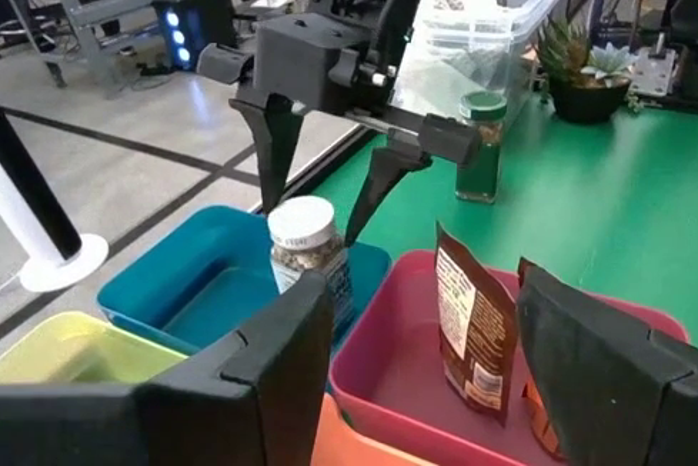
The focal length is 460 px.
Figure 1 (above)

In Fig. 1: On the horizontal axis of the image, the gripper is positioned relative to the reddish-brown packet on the left.
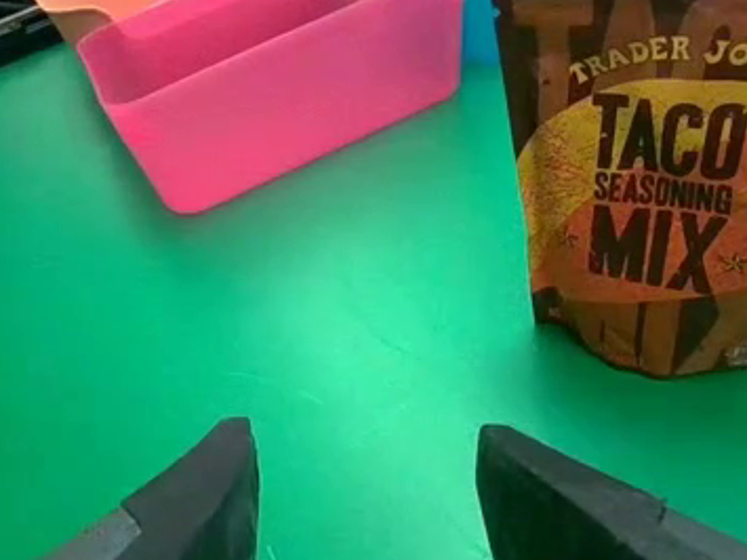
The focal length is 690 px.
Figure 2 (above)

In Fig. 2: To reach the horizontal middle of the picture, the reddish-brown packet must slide left.
